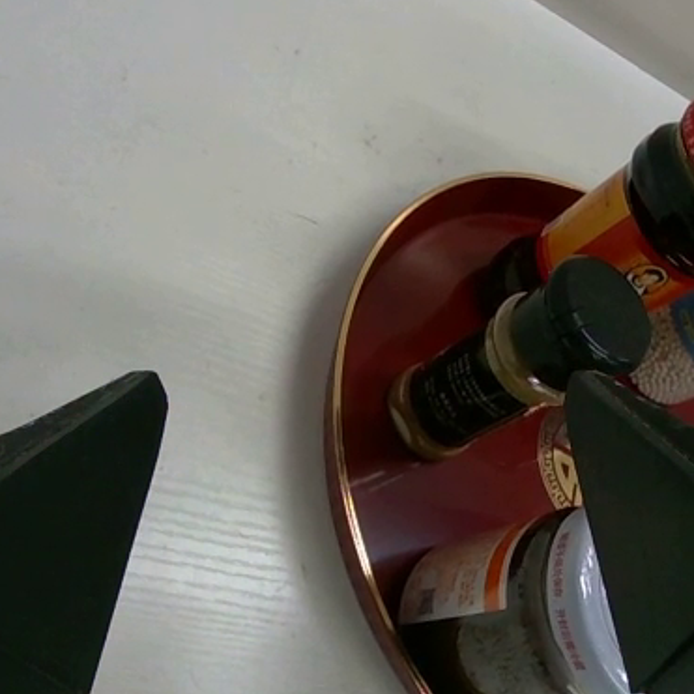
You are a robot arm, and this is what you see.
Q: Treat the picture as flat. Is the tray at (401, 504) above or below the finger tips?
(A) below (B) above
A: A
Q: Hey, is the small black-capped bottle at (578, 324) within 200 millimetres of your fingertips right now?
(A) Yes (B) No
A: A
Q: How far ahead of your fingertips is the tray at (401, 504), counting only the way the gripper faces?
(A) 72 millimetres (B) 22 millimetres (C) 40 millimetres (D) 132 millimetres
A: C
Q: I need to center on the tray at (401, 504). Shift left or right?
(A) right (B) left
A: A
